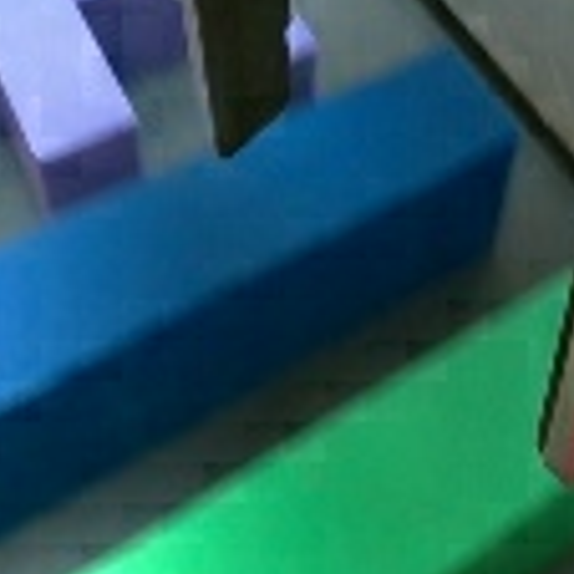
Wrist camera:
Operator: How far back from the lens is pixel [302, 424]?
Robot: 22.6 centimetres
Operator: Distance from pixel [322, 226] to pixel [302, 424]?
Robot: 4.3 centimetres
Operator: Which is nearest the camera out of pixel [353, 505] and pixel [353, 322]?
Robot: Pixel [353, 505]
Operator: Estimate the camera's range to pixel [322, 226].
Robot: 21.4 centimetres
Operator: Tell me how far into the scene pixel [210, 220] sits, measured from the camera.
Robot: 21.3 centimetres
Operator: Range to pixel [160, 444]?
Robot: 22.0 centimetres
